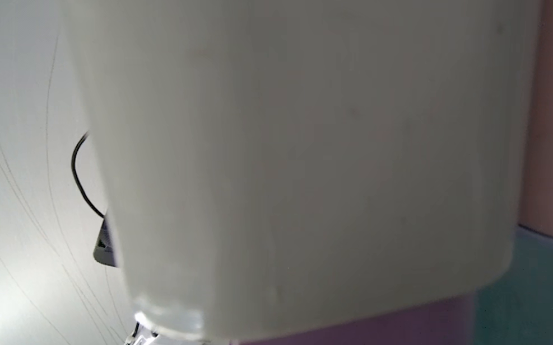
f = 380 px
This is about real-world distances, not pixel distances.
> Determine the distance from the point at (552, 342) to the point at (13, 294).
approximately 87.0 cm
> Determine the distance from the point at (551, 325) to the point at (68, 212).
approximately 76.0 cm
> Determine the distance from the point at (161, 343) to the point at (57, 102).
approximately 45.8 cm
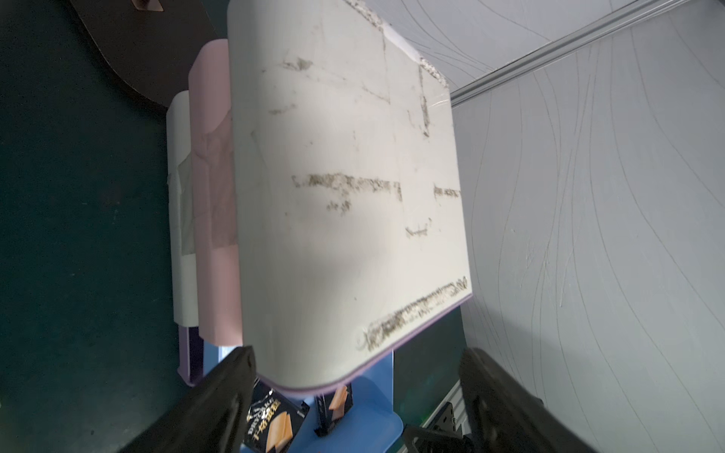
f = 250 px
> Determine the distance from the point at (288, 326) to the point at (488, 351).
approximately 80.5 cm
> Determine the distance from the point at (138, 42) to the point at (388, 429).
approximately 45.0 cm
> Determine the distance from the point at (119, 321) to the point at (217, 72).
approximately 21.4 cm
